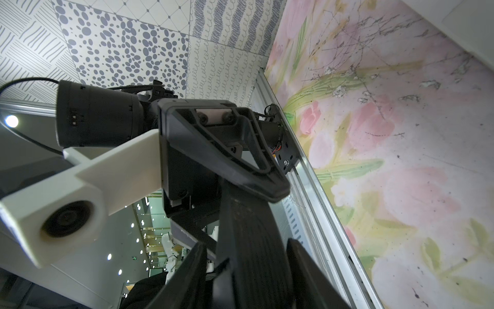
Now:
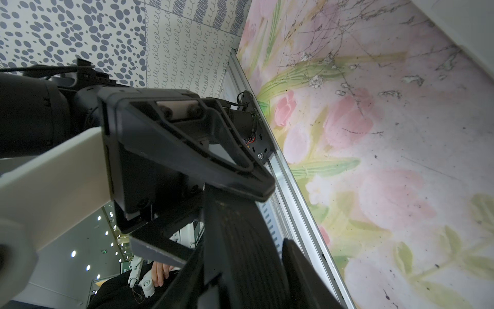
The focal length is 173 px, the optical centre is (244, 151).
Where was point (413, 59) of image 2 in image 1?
[430, 66]
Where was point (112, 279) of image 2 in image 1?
[143, 279]
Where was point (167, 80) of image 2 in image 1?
[203, 97]
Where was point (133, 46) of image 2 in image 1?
[177, 70]
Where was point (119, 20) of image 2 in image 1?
[168, 50]
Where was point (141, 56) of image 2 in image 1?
[183, 77]
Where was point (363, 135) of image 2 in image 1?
[385, 137]
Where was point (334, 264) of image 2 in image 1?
[360, 264]
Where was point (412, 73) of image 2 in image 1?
[428, 79]
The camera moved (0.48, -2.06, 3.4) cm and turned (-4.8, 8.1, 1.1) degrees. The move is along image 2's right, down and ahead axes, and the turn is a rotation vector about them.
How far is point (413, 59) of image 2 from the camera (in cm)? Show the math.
Same point in image 1: (430, 66)
Lens distortion: small, but non-square pixels can throw off triangulation
Estimated depth ≈ 16.0 cm
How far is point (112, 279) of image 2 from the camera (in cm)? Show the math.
Same point in image 1: (143, 279)
Lens distortion: small, but non-square pixels can throw off triangulation
Estimated depth ≈ 90.1 cm
